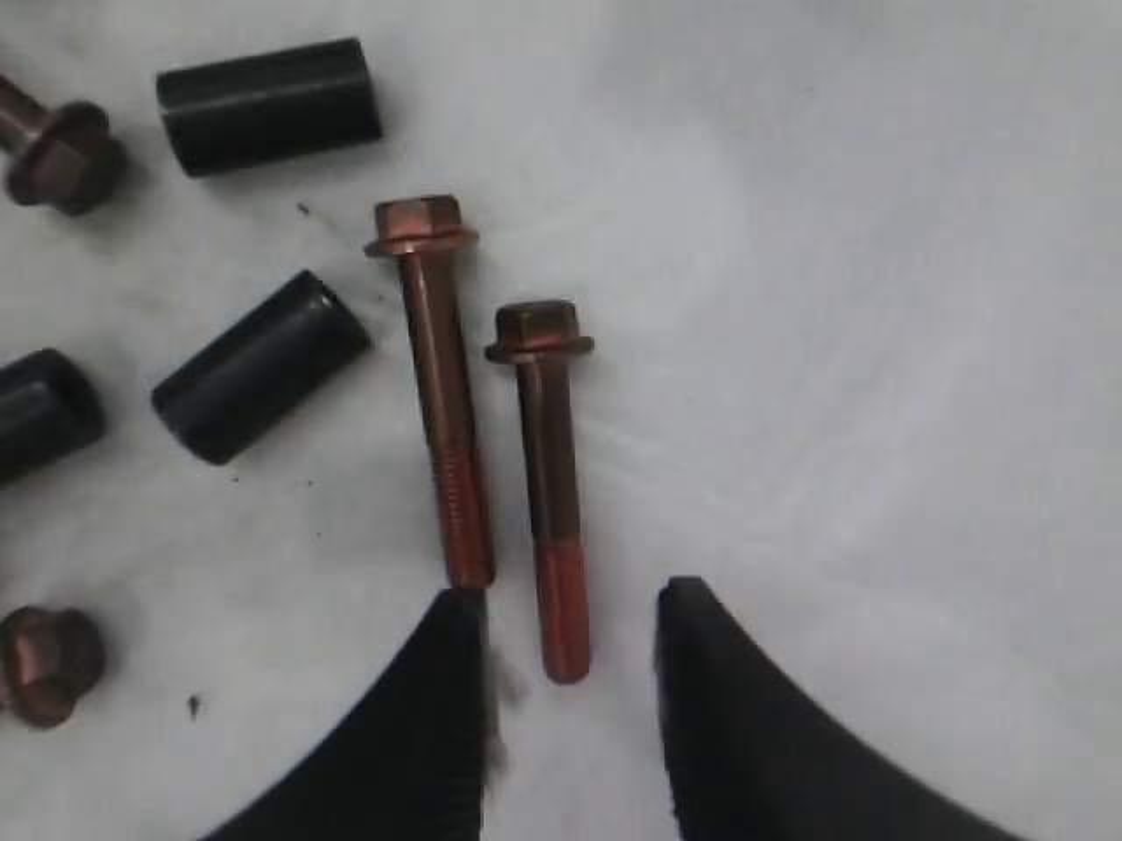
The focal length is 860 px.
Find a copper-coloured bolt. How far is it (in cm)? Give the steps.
Pixel: (53, 649)
Edges: (52, 612), (52, 727)
Apparent span = 727 - 612 = 115 px
Real span: about 2.0 cm
Distance from the camera = focal length * real span / apparent span = 860 * 2.0 / 115 = 15.0 cm
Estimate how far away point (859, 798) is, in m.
0.068
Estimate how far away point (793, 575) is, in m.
0.185
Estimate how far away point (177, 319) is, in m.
0.157
